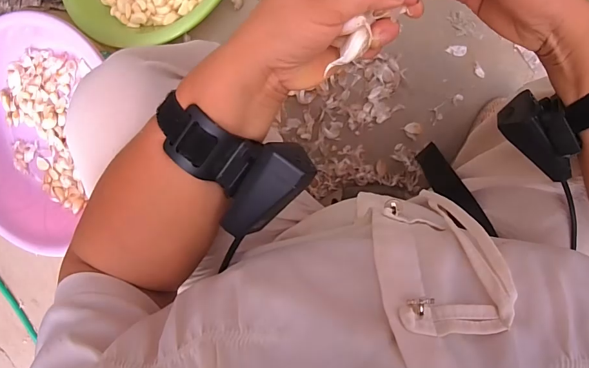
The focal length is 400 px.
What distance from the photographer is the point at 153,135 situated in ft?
0.78

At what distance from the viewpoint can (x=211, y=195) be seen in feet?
0.81

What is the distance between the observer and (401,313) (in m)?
0.17

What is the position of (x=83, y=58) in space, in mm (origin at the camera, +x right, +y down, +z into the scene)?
(-339, -185, 536)

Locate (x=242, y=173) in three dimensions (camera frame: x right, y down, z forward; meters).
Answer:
(-0.032, -0.006, 0.243)

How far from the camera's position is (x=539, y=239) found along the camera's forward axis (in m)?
0.30

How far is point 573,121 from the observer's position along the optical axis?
0.21 m

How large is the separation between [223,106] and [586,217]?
1.006 feet

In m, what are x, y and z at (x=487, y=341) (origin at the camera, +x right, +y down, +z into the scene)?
(0.083, 0.073, 0.151)

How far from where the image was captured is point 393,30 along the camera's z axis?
0.22 meters

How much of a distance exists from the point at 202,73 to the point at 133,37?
433 mm

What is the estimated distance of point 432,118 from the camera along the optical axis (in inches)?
24.38

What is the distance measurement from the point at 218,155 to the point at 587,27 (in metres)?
0.24

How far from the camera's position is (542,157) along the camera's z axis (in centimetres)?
23.8

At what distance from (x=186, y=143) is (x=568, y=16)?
0.789 feet

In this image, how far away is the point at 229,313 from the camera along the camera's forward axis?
0.18 m
